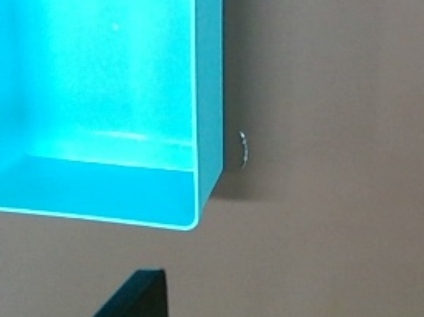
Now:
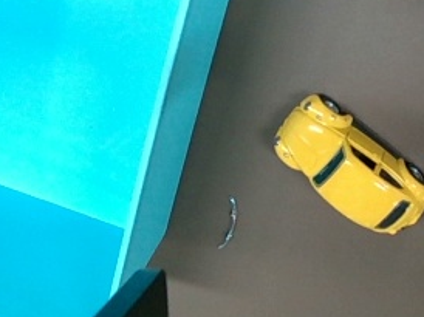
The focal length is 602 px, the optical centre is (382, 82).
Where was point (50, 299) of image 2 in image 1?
[158, 211]
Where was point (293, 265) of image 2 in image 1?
[308, 172]
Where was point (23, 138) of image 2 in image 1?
[121, 130]
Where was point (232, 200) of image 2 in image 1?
[258, 136]
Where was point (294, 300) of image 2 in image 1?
[316, 197]
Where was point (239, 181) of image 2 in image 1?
[259, 123]
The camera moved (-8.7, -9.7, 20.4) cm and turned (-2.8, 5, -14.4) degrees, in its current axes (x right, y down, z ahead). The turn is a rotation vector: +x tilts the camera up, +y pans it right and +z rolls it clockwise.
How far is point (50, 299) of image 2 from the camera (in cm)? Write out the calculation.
In image 1: (158, 211)
Lens distortion: too large to triangulate
Estimated depth: about 35.7 cm
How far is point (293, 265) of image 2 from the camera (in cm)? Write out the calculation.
In image 1: (308, 172)
Lens distortion: small
With the camera's turn undone = (308, 172) rotated by (2.8, -5, 14.4) degrees = (238, 116)
Disparity in y = 116 - 265 = -149 px
Pixels from centre = 116 - 82 = 34 px
Depth = (focal length * move down - pixels from centre * move ahead) / disparity = (602 * (-9.7) - 34 * 20.4) / (-149) = (-5839.4 - 693.6) / (-149) = -6533 / (-149) = 43.8 cm
